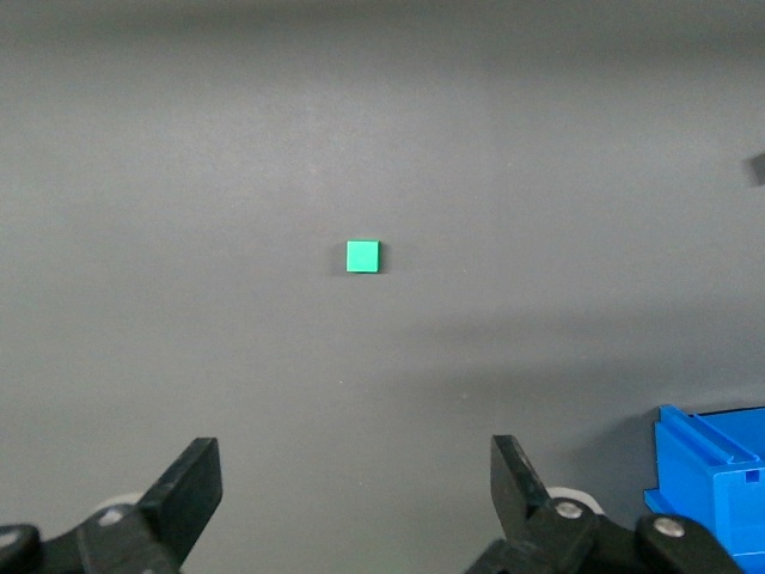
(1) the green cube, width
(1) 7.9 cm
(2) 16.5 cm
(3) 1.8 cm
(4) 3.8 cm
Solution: 4
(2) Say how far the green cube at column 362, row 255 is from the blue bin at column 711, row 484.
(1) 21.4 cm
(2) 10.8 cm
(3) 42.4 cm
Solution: 3
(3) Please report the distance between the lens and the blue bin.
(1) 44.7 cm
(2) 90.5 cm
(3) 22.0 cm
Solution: 1
